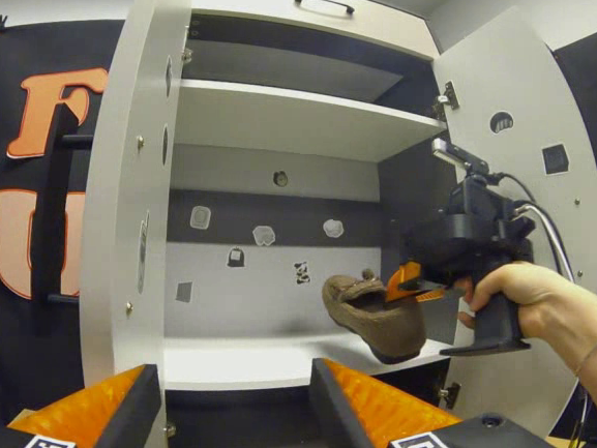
What distance separates the spot at pixel [308, 365] from the camera? (Unit: millimetres) No need to be exact.
449

Need depth of the spot at pixel [64, 71] from the camera. (Unit: millimetres) No need to be exact.
657

Could you estimate how far the spot at pixel [170, 199] is from the camera? (Unit: millimetres) No need to be exact.
608

Compare the depth of the spot at pixel [236, 347] and the spot at pixel [200, 176]. Which is farther?
spot at pixel [200, 176]

How far is the spot at pixel [232, 49] from me, looking through this camera? (Unit: millimetres) No need to be exact.
539

How far away does the spot at pixel [372, 220] sit from the point where this was shot? (Unit: millimetres) No need to be exact.
757

How far is the spot at pixel [308, 365] away from the spot at pixel [236, 347]? (Unit: millimetres) No need to be exact.
153

